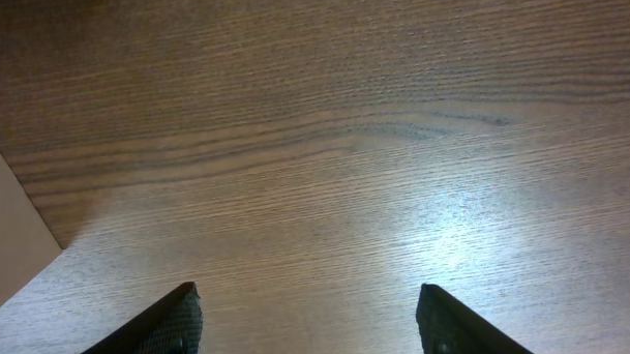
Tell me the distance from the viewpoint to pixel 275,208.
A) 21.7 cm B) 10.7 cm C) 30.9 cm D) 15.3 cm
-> A)
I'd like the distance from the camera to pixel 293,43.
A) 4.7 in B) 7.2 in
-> B)
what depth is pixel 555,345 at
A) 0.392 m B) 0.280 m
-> B)
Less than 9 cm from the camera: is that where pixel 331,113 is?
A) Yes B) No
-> B)
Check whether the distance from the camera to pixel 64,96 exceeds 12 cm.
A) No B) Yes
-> B)
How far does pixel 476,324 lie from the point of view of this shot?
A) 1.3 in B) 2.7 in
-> B)
